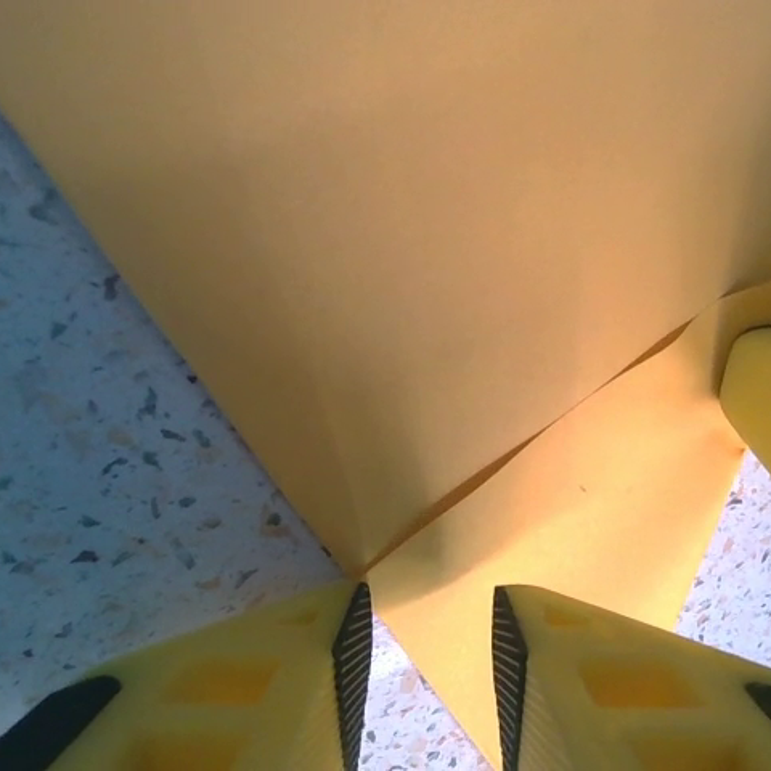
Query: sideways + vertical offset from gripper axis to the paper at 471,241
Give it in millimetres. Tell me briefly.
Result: Move 5 millimetres to the right and 52 millimetres up.
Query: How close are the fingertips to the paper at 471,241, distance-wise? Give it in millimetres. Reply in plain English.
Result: Straight-line range from the fingertips to the paper at 471,241: 54 millimetres.
